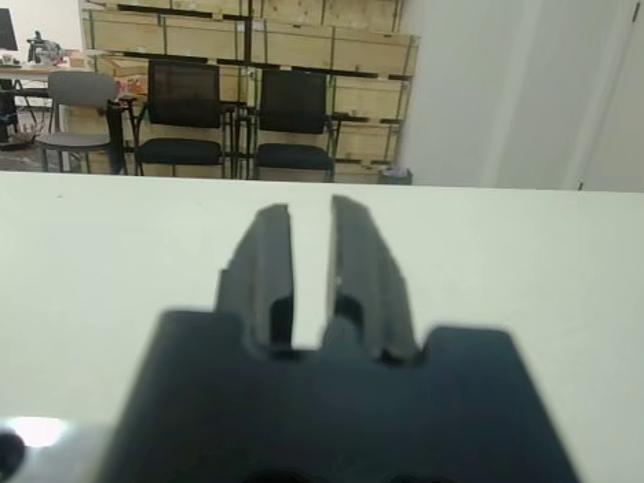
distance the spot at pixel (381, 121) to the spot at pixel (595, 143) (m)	1.40
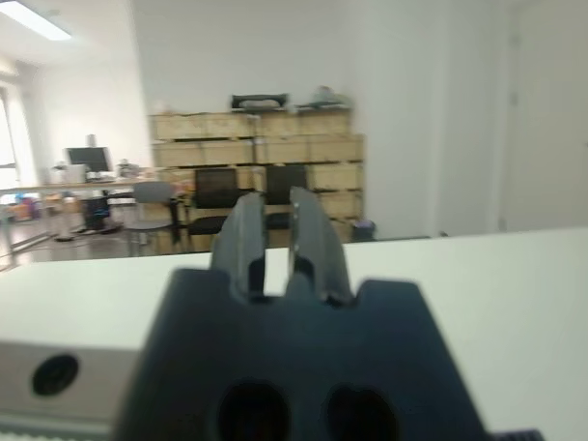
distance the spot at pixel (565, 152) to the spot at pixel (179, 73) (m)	3.31
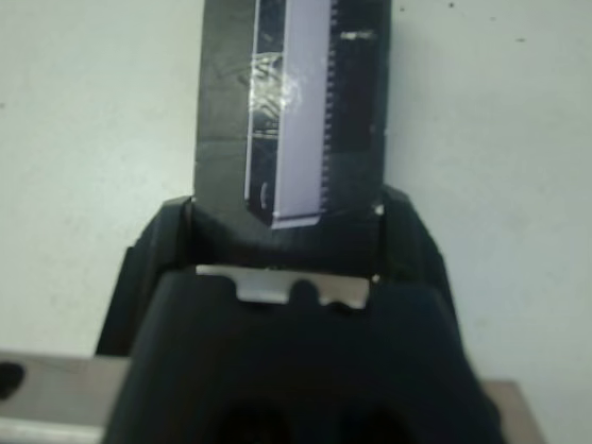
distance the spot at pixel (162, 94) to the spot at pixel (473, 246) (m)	0.16
